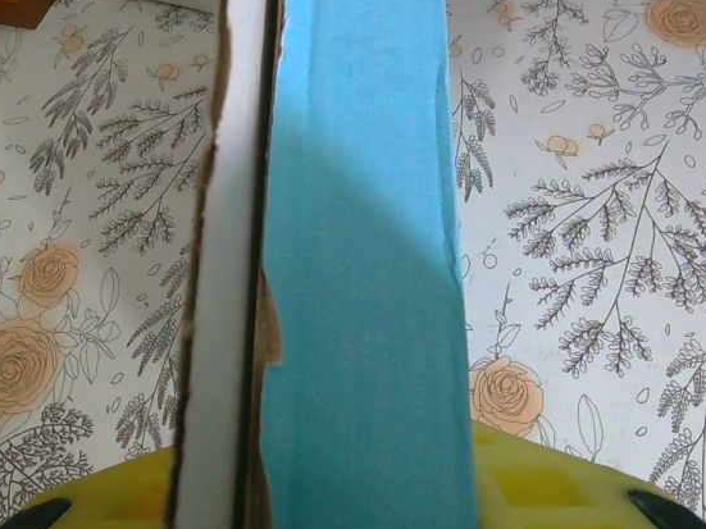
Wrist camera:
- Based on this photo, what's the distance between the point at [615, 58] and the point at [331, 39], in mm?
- 233mm.
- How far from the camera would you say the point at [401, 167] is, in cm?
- 6.9cm.
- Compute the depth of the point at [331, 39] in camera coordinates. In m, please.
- 0.075m.
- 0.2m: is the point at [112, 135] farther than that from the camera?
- Yes.
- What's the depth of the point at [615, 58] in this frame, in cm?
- 25.2cm.
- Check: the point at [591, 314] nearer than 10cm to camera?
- No.
